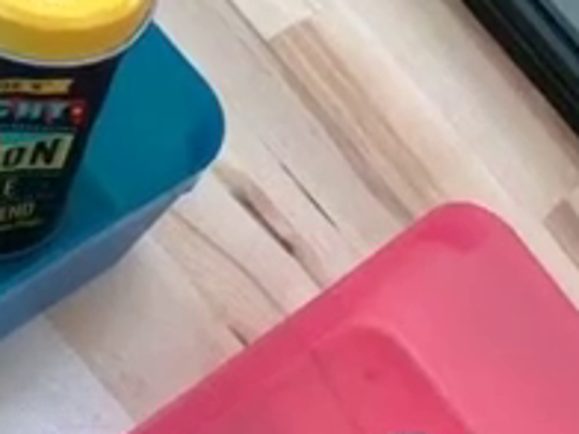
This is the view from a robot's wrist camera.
Which object has the greater depth, the spot at (494, 119) or the spot at (36, 379)?
Answer: the spot at (494, 119)
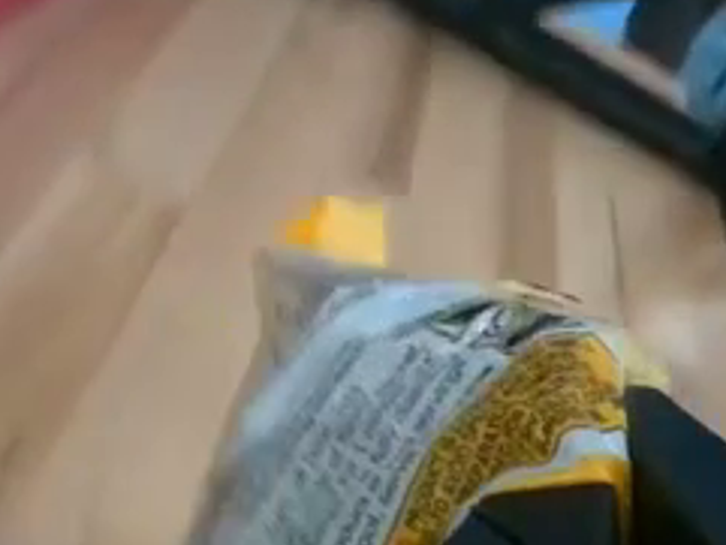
Which object has the greater depth, the crinkly bag at (393, 438) or the spot at (49, 438)?
Answer: the spot at (49, 438)
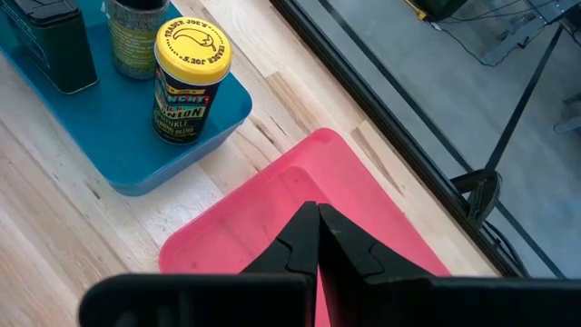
Which object has the greater depth, the yellow-lidded seasoning jar at (188, 80) or the blue tray at (155, 154)?
Answer: the blue tray
